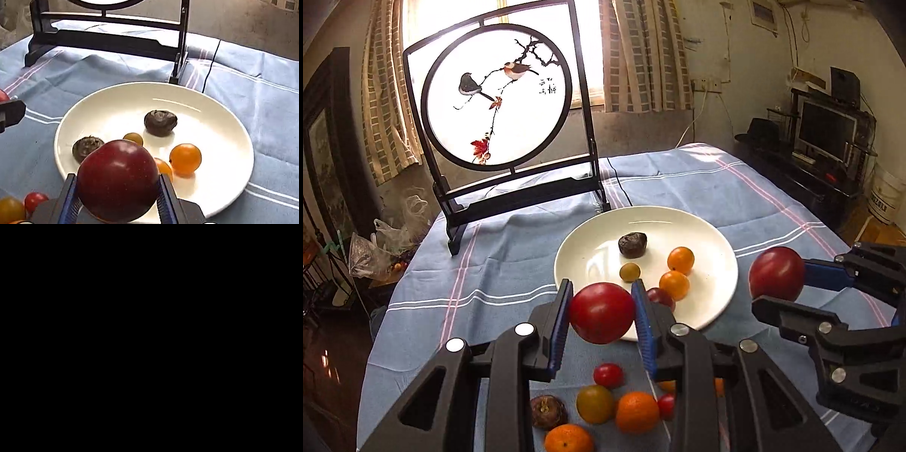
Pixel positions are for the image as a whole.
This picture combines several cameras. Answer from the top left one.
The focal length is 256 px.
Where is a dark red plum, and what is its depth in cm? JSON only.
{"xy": [117, 186], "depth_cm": 10.4}
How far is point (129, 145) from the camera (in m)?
0.11
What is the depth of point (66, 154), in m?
0.31
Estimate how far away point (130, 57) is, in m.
0.58
